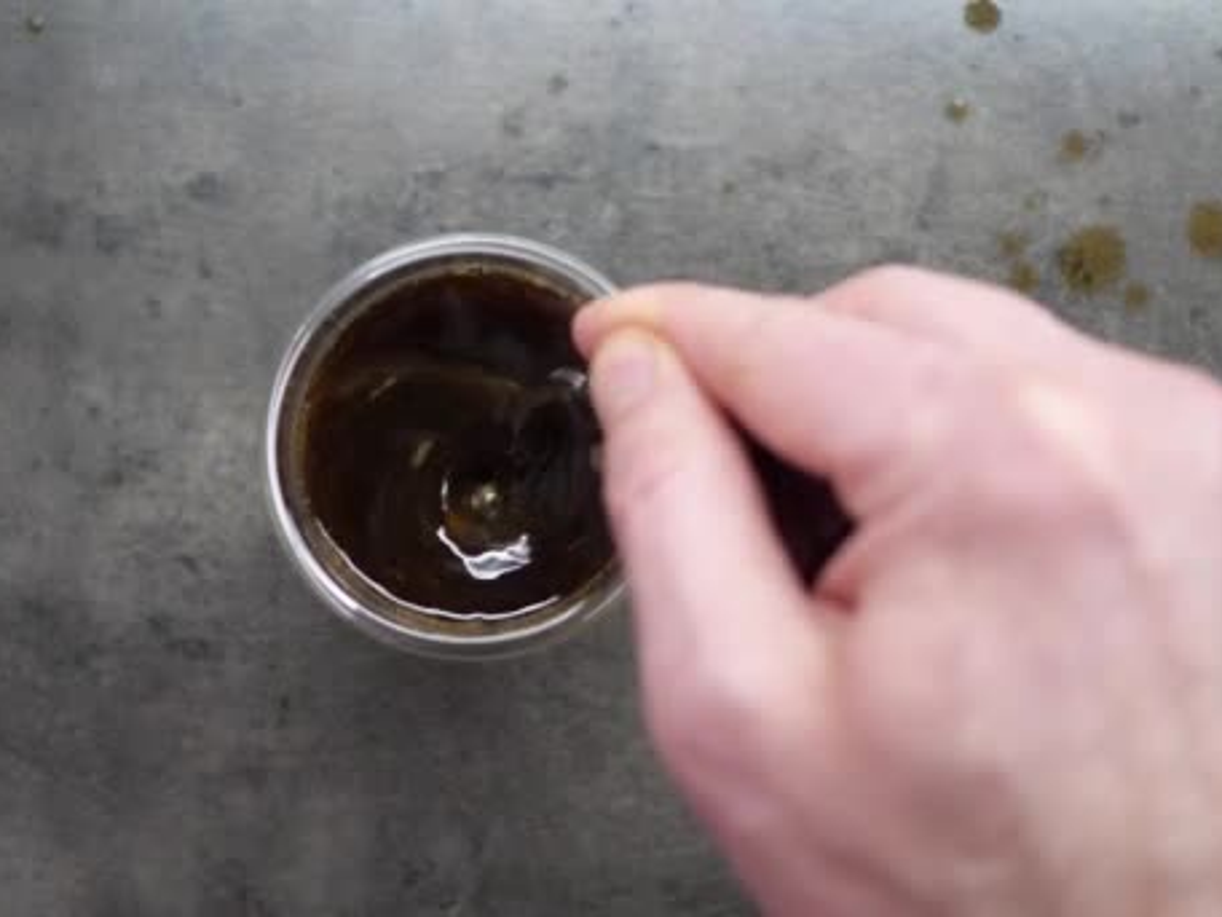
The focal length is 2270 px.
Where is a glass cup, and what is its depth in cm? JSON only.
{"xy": [298, 492], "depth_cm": 44.3}
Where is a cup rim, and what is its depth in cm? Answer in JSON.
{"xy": [296, 529], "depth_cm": 44.0}
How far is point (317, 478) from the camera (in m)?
0.445
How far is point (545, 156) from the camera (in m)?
0.493
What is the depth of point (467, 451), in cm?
45.1
